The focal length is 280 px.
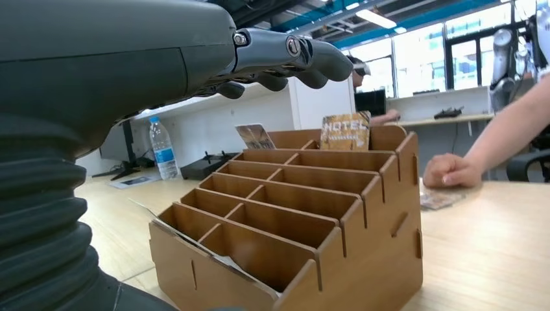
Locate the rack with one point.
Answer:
(305,221)

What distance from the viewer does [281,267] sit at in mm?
161
